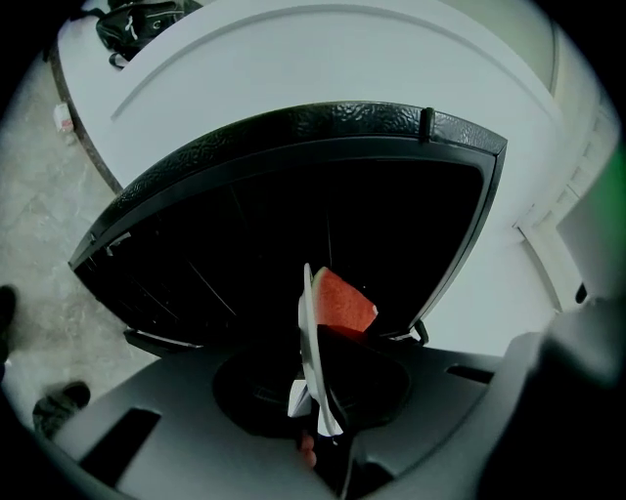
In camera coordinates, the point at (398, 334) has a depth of 27 centimetres.
